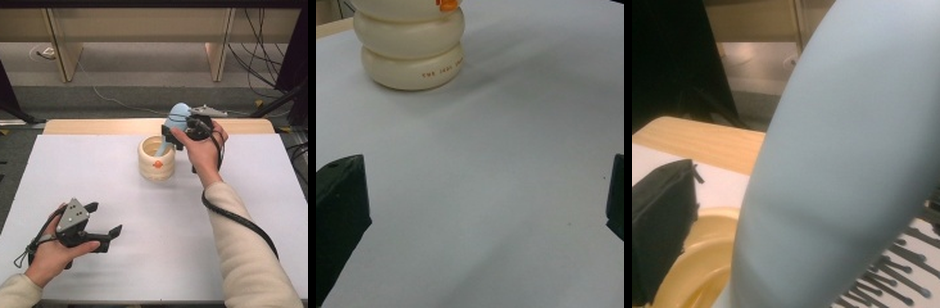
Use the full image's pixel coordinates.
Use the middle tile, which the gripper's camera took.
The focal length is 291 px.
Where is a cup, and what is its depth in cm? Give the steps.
Position in the image: (411, 48)
Edge pixels: (359, 39), (460, 39)
Span in pixels = 460 - 359 = 101 px
Real span: about 8.9 cm
Depth = focal length * real span / span in pixels = 291 * 8.9 / 101 = 25.6 cm
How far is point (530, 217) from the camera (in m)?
0.188
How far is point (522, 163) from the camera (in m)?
0.222
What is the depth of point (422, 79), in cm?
26.6
